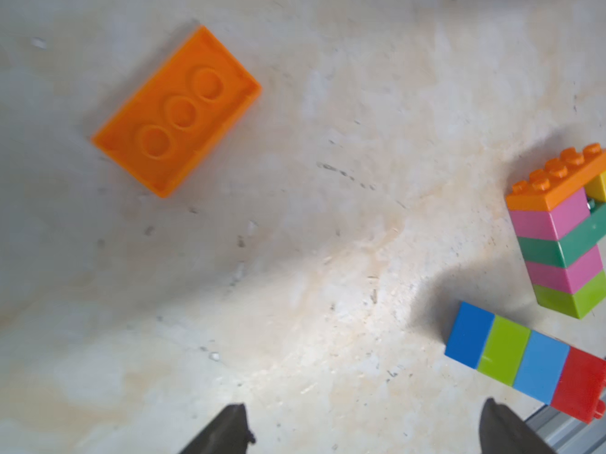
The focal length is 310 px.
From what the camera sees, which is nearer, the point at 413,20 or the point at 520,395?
the point at 413,20

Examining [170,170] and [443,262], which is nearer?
[170,170]

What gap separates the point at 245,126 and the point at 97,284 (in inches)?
3.64

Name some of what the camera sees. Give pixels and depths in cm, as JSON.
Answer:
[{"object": "loose orange brick", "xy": [178, 110], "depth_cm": 14.0}]

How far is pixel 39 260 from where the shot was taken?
0.486 feet

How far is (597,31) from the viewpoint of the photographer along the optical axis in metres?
0.186

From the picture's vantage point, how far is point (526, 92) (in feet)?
0.590

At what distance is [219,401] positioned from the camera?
16.5 cm

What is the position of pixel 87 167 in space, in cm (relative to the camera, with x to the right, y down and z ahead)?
(-8.8, -2.3, 14.8)

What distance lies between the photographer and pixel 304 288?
167 mm

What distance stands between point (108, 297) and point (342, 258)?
0.109 meters

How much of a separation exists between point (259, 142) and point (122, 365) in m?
0.116

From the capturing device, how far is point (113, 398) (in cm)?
15.7

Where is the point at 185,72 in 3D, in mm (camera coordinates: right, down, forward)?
(-46, -59, 139)

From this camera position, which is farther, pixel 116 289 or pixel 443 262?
pixel 443 262

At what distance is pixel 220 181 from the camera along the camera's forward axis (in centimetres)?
15.6

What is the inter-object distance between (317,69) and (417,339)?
15.6 centimetres

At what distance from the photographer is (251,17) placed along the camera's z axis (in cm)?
15.3
